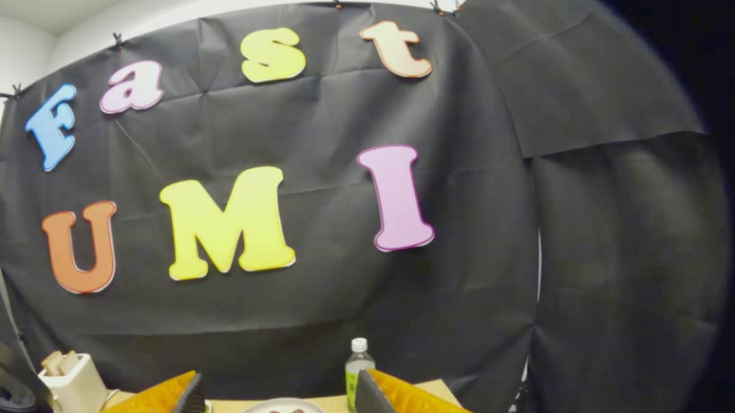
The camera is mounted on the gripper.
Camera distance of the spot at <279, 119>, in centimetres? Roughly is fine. 81 cm.
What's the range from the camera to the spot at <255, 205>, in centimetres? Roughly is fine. 76 cm.
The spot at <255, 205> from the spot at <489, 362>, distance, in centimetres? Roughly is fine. 89 cm.
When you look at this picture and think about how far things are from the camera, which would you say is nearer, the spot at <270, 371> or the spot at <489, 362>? The spot at <270, 371>.
